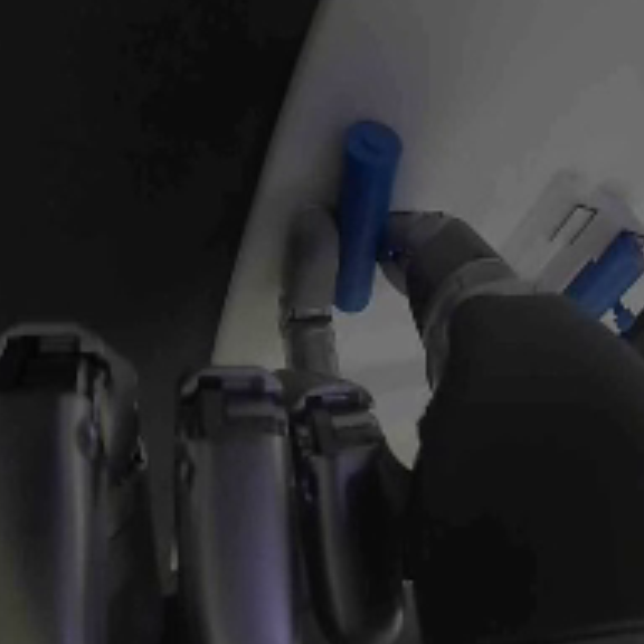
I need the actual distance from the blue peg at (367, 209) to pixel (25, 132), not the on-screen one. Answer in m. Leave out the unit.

0.084

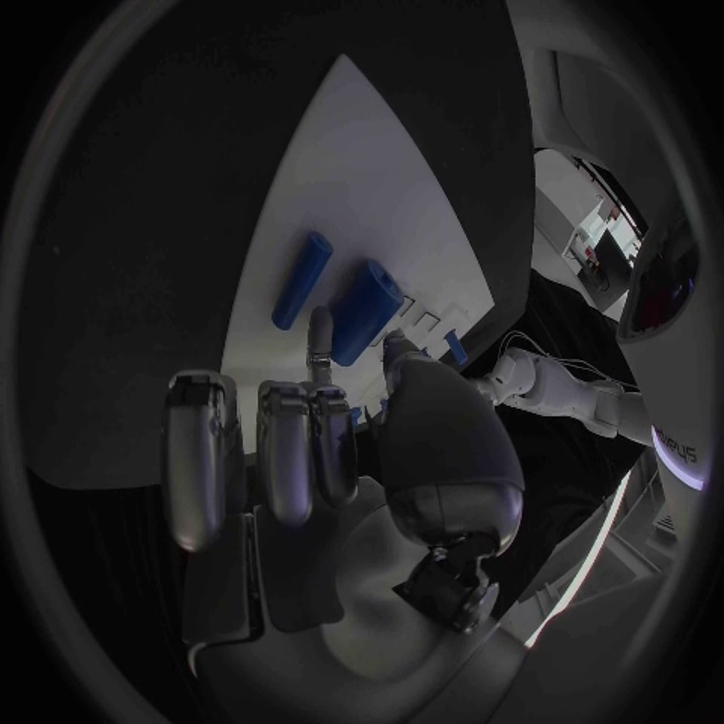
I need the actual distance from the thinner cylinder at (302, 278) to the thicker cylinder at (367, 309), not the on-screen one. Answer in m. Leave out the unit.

0.042

